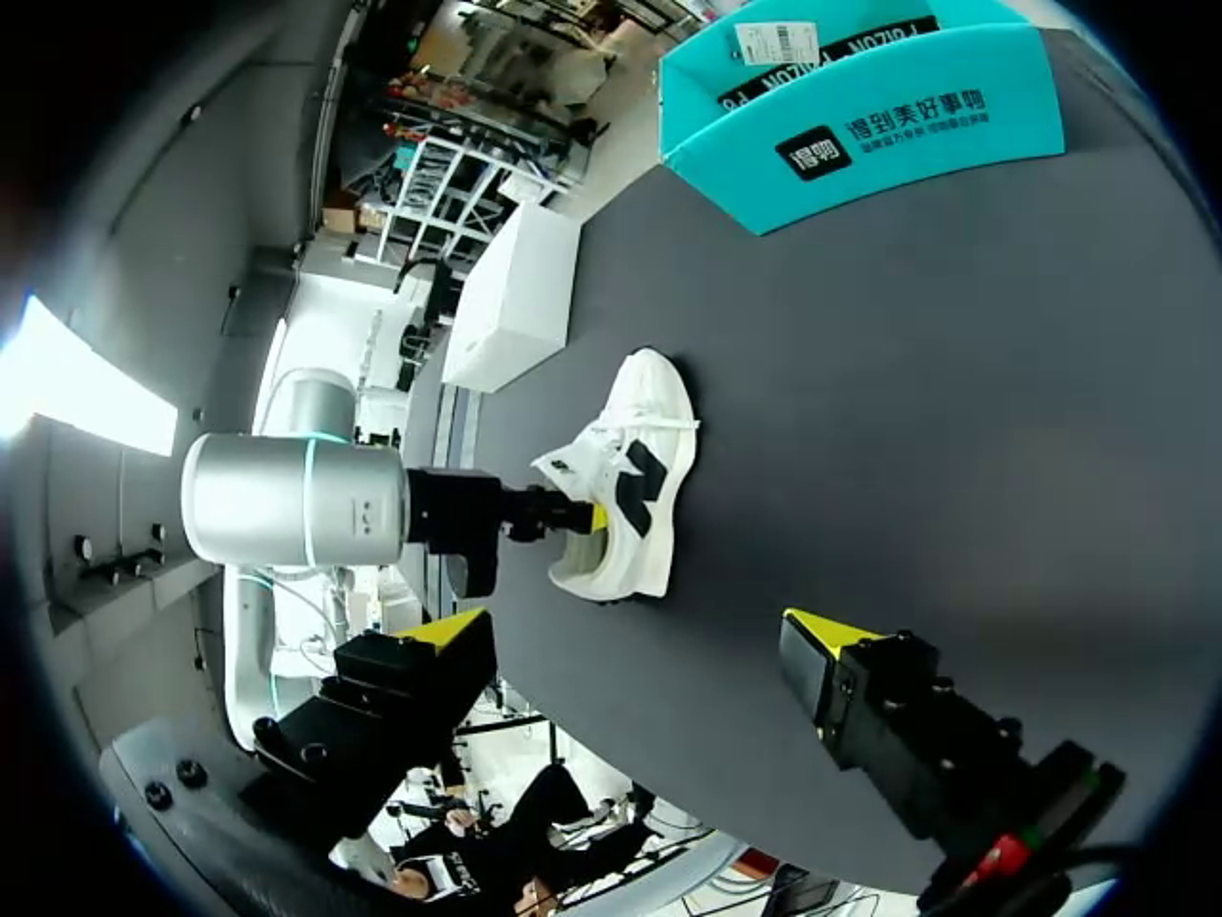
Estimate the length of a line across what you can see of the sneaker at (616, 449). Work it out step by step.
Actual size ≈ 27.9 cm
Edges: (585, 596), (638, 350)
Size in pixels = √((638 − 585)² + (596 − 350)²) = 252 px
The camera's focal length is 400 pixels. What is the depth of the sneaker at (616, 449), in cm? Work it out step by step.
Distance from the camera = focal length × actual size / size in pixels = 400 × 27.9 / 252 = 44.3 cm
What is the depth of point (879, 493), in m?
0.28
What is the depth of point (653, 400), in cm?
42.7
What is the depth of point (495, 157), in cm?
242.7
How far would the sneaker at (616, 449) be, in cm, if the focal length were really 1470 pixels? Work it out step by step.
Distance from the camera = focal length × actual size / size in pixels = 1470 × 27.9 / 252 = 162.8 cm
